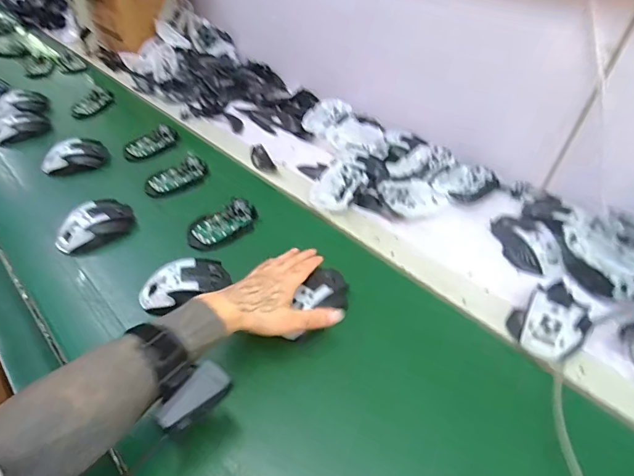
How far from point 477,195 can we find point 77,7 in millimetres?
1097

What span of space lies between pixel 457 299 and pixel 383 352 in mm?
163

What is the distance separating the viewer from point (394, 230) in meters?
0.65

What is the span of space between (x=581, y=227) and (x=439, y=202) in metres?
0.19

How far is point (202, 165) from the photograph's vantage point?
73.4cm

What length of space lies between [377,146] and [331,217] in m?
0.21

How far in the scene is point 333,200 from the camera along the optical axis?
2.172ft

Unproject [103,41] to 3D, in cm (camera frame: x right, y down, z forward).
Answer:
(-61.3, -56.6, 112.7)

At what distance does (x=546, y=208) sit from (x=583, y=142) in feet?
0.34

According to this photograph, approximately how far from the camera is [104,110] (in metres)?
0.90

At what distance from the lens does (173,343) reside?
1.193ft

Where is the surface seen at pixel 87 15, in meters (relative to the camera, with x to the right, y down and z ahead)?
(-0.623, -0.604, 1.059)

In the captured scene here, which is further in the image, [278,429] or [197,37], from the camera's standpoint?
[197,37]

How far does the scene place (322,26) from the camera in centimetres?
104.6

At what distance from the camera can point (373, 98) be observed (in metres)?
1.03

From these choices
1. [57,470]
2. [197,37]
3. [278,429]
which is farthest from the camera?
[197,37]

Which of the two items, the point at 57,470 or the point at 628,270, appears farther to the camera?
the point at 628,270

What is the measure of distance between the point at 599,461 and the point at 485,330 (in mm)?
360

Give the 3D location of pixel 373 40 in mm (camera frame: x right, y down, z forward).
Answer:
(128, -465, 987)

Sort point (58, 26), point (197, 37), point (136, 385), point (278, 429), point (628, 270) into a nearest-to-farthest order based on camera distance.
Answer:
point (136, 385) < point (278, 429) < point (628, 270) < point (197, 37) < point (58, 26)

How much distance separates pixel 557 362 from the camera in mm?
482

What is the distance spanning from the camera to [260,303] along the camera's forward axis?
0.44m
